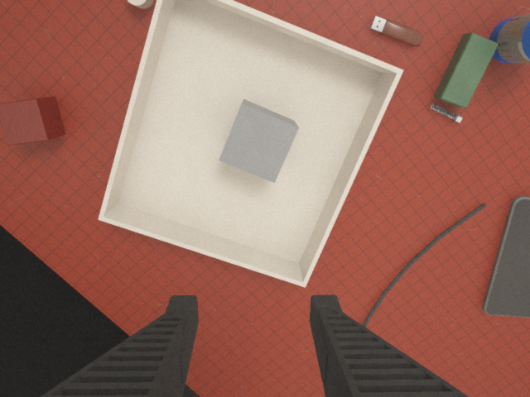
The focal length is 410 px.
Query: Lining up with the bolt — what's the left/right and up/down move for the gripper?
Result: 8.0 inches to the right / 0.8 inches up
Query: Lining up with the block @ (465,69) — what's the left/right and up/down move for the gripper?
Result: 8.3 inches to the right / 2.6 inches up
Query: Lining up with the block @ (259,141) — what's the left/right and up/down move for the gripper?
Result: 0.2 inches to the right / 0.1 inches up
